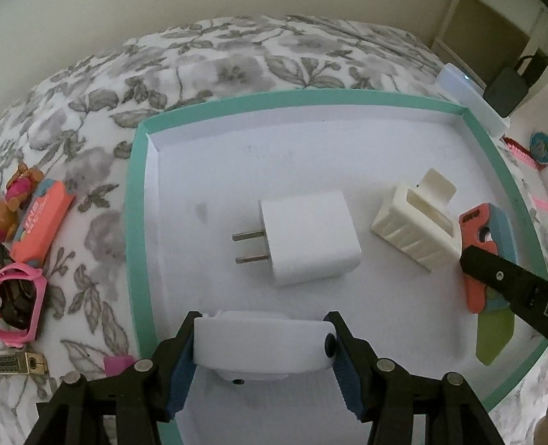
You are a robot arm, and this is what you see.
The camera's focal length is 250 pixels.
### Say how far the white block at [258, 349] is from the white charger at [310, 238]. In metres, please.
0.054 m.

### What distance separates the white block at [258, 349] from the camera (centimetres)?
7.8 cm.

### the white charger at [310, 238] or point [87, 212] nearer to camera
The white charger at [310, 238].

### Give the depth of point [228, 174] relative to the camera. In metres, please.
0.155 m.

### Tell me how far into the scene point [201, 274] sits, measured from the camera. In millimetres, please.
129 mm.

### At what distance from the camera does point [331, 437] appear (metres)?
0.095 m.

